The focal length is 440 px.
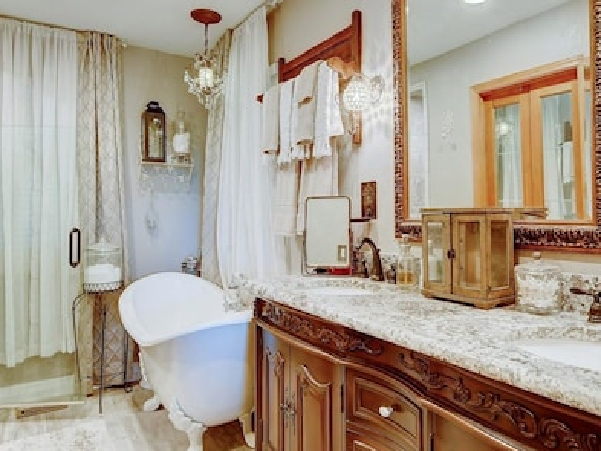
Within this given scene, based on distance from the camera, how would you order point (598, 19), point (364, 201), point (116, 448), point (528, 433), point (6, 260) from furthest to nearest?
point (6, 260) → point (116, 448) → point (364, 201) → point (598, 19) → point (528, 433)

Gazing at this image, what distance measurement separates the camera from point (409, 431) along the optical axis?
110 centimetres

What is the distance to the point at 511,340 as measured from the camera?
100 cm

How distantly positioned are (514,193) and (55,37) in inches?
130

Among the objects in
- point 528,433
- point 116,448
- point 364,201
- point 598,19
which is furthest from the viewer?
point 116,448

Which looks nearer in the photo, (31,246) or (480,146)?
(480,146)

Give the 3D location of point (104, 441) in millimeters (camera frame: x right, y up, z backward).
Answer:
(-1086, -1205, -2591)

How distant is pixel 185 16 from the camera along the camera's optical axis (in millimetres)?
3013

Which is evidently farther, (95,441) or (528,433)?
(95,441)

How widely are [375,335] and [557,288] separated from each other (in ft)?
1.86

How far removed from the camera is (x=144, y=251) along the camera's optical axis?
3.69 m

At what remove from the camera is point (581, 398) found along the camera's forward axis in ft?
2.19

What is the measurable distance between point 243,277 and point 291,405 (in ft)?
4.03

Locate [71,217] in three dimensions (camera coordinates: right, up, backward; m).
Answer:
(-1.58, 0.06, -3.16)

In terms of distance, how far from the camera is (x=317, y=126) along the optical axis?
86.9 inches

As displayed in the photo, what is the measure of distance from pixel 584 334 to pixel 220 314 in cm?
241

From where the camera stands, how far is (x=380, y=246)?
2.05m

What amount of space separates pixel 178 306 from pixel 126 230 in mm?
780

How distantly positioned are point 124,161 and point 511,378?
3.42 m

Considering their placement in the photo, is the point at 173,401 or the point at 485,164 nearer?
the point at 485,164

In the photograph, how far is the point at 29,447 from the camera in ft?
8.32

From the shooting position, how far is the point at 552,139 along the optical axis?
130 cm

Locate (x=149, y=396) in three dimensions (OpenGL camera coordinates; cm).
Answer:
(-105, -120, -321)
